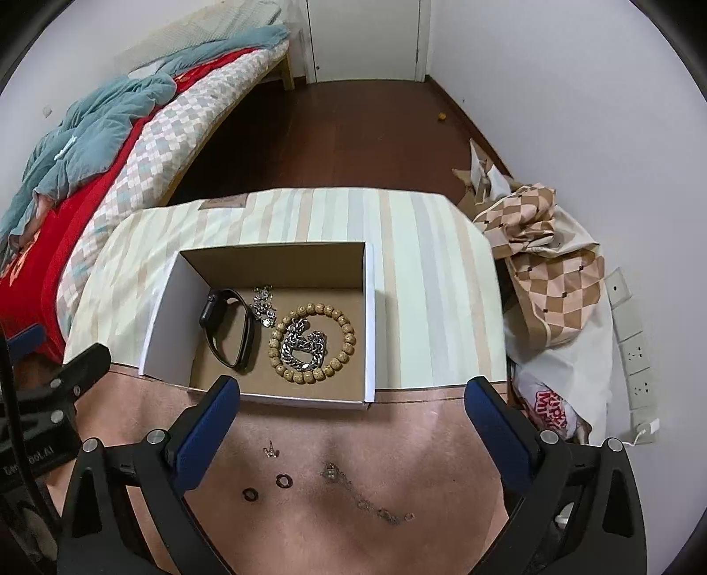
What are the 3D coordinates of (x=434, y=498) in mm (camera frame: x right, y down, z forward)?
(69, 164, 174)

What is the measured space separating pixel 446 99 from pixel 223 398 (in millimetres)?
1980

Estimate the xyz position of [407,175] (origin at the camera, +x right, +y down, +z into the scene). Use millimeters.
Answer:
(229, -509, 1014)

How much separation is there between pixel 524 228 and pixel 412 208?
0.391 m

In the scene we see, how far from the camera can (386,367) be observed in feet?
0.751

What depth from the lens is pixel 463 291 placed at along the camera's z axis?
0.255 m

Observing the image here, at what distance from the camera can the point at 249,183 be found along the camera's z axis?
1.025 meters

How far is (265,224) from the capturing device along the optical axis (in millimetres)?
305

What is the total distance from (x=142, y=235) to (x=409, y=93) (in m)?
1.879

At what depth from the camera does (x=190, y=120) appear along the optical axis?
1.691 feet

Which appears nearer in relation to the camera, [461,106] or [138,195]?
[138,195]

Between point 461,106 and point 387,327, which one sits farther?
point 461,106

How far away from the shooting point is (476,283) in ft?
0.843

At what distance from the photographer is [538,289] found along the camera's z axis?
523mm

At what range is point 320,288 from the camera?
264mm

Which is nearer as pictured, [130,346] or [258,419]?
[258,419]

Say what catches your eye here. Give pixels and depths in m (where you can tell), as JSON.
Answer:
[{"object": "power strip", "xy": [636, 345]}, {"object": "open cardboard box", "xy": [172, 309], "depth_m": 0.204}, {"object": "wooden bead bracelet", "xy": [348, 338]}, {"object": "coiled silver chain", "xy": [305, 347]}, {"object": "small earring", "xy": [271, 450], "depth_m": 0.198}, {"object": "black smartwatch", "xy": [230, 327], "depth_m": 0.248}]

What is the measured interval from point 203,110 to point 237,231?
599 millimetres
